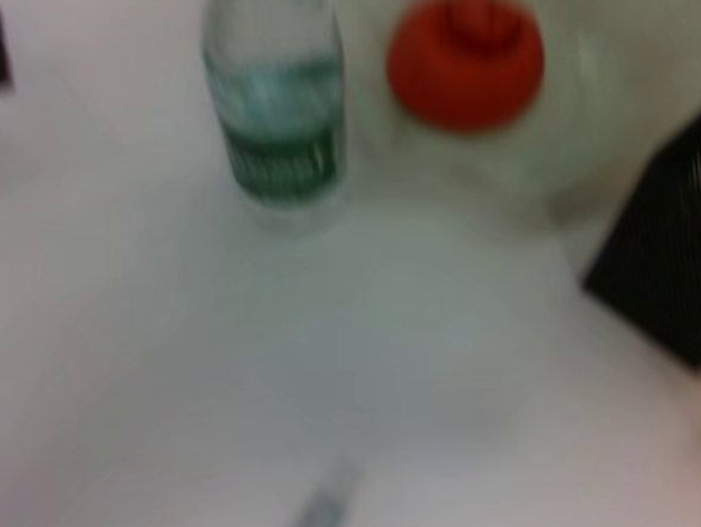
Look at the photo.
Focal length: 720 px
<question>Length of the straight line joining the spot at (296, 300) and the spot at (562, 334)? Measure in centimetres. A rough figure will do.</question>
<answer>Around 13 centimetres.</answer>
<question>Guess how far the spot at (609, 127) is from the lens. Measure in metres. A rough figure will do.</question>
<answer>Close to 0.41 metres.</answer>
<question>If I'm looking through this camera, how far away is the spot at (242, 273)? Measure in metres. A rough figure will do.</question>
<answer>0.36 metres, roughly.</answer>
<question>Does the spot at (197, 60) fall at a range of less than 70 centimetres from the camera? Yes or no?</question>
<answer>yes</answer>
